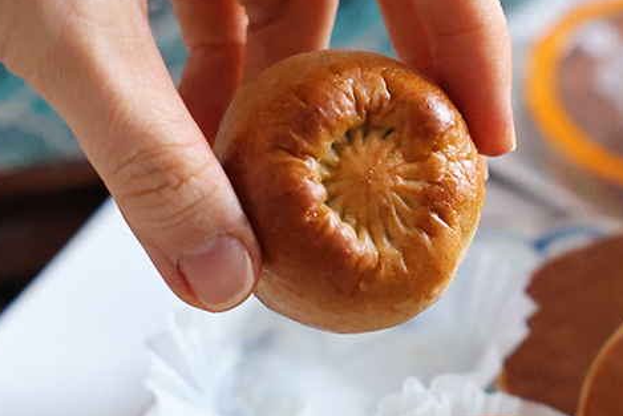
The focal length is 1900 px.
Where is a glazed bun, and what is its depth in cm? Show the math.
Pixel: (351, 186)
Edge pixels: (308, 53), (399, 322)
Size in the image = √((399 - 308)² + (322 - 53)²) = 284 px
Actual size ≈ 5.2 cm
Depth = focal length · actual size / size in the image = 1900 · 5.2 / 284 = 34.8 cm
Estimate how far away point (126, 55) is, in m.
0.317
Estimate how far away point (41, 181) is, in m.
0.544
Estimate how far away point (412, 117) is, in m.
0.354
